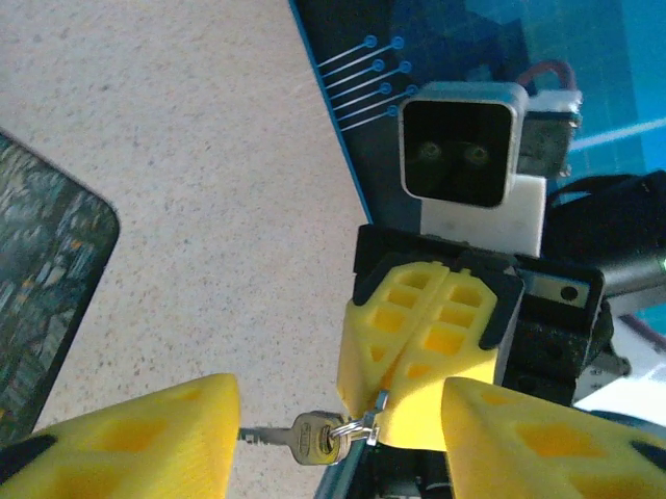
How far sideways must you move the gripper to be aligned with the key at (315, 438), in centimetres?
Roughly 0.6 centimeters to the left for the key at (315, 438).
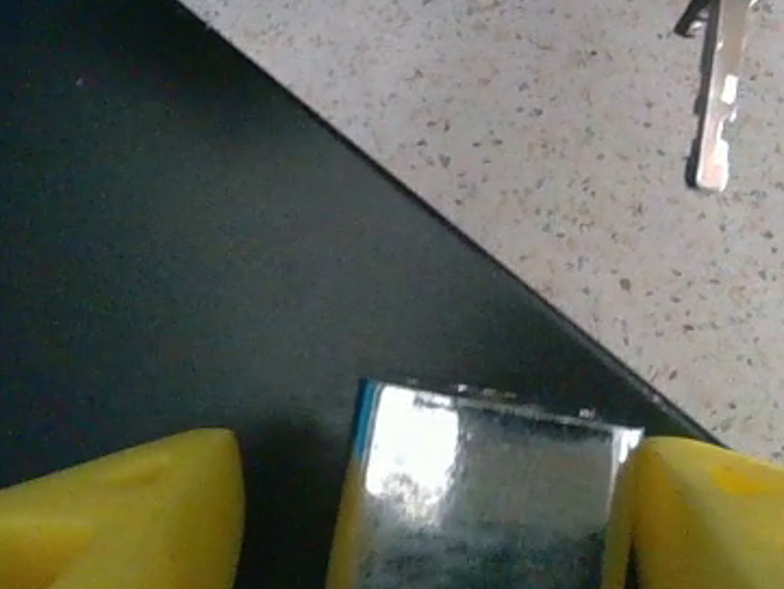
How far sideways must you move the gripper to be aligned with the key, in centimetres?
Roughly 2.9 centimeters to the right for the key.
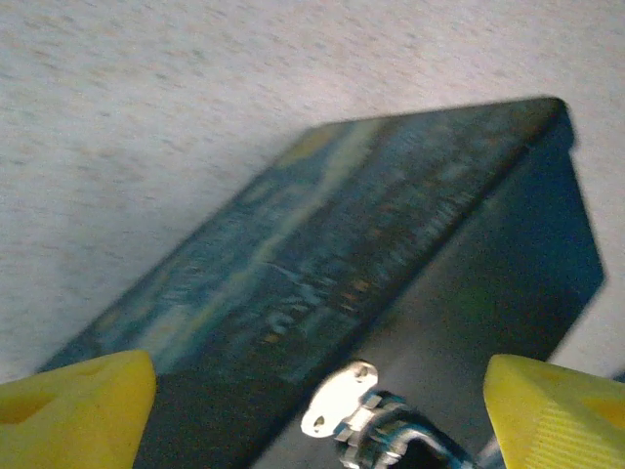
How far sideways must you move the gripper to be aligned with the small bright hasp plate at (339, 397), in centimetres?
Roughly 0.6 centimeters to the right for the small bright hasp plate at (339, 397).
